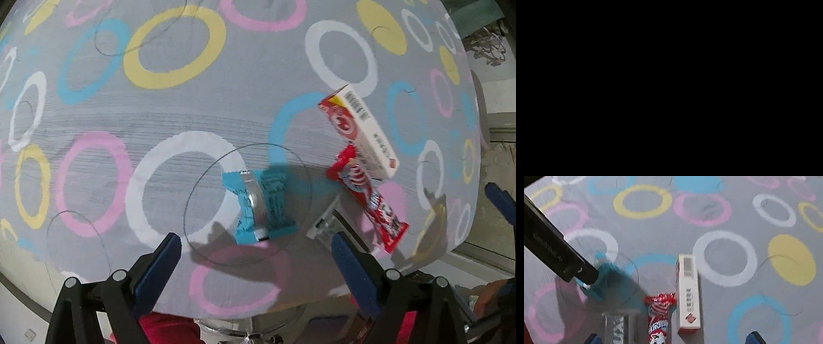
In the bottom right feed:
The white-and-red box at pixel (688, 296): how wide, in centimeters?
2.7
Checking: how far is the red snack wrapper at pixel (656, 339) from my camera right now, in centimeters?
20.2
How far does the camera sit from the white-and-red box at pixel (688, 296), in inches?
9.0
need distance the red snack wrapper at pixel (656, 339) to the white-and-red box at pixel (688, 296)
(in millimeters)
65
